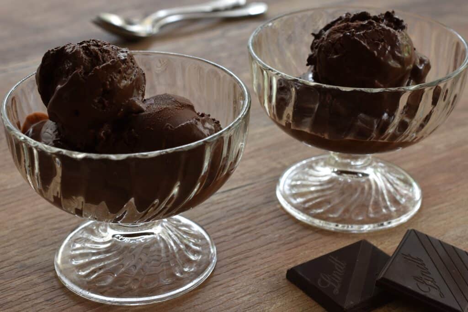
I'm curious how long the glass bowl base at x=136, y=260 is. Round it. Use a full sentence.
The longest side of the glass bowl base at x=136, y=260 is approximately 7cm.

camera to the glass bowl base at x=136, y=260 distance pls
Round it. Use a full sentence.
The picture puts the glass bowl base at x=136, y=260 at a depth of 41cm.

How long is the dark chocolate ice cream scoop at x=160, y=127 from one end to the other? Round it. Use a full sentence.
A ruler laid along the dark chocolate ice cream scoop at x=160, y=127 would read about 5cm.

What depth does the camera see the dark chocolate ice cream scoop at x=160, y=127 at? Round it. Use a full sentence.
The camera is separated from the dark chocolate ice cream scoop at x=160, y=127 by 38cm.

